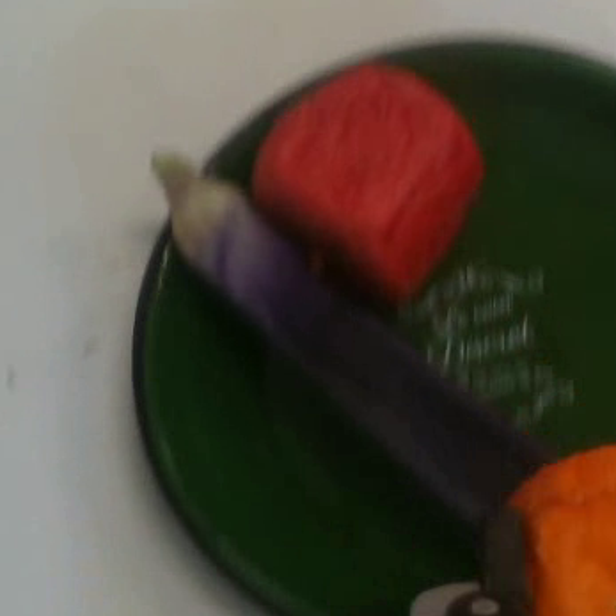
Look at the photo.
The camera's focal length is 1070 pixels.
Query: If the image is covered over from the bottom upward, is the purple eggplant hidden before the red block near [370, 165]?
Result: Yes.
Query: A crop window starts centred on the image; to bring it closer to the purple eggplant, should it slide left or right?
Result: Right.
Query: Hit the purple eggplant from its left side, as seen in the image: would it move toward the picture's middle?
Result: No.
